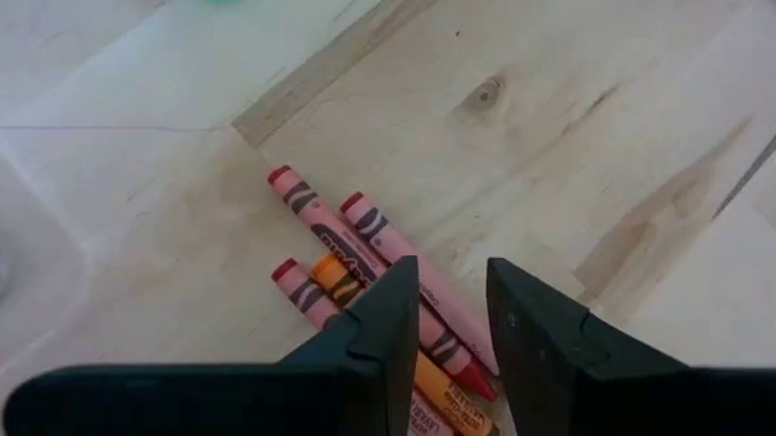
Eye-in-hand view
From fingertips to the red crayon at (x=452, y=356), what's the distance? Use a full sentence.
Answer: Measured at the fingertips, my distance to the red crayon at (x=452, y=356) is 3.0 centimeters.
